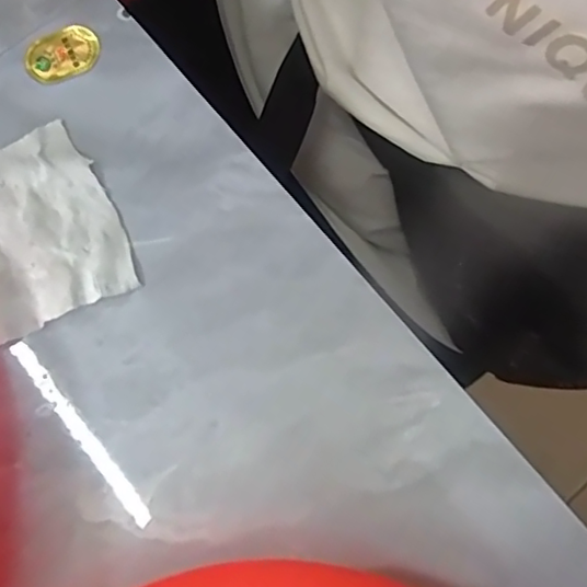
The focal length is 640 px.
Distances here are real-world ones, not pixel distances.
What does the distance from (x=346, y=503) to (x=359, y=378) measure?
3.9 centimetres

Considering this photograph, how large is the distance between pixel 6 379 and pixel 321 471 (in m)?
0.11

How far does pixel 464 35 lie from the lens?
23.1 cm

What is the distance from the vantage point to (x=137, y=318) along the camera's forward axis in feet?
0.69

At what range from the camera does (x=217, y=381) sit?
0.702 feet

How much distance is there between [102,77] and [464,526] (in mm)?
194

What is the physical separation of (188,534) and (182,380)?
0.153 ft

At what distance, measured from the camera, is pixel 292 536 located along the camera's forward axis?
0.21 metres

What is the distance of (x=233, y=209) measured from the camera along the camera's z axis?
22.1 centimetres

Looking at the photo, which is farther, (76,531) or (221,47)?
(221,47)

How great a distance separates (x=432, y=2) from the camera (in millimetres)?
229

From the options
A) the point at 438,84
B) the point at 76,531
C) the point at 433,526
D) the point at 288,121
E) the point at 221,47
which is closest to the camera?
the point at 76,531

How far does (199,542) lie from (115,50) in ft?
0.56

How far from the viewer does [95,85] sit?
0.717 feet

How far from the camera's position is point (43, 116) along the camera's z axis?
211 millimetres

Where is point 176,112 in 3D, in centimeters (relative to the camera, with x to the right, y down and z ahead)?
(-4.3, -6.6, 22.1)

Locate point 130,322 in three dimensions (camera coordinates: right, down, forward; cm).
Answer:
(-5.5, 0.9, 21.1)

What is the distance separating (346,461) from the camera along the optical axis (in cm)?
21.8

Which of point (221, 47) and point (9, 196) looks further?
point (221, 47)

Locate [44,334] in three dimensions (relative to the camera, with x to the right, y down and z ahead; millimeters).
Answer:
(-83, 14, 204)

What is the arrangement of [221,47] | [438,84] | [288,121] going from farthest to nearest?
[221,47]
[288,121]
[438,84]

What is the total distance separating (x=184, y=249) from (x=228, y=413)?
5.6 cm

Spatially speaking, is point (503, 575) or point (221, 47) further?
point (221, 47)
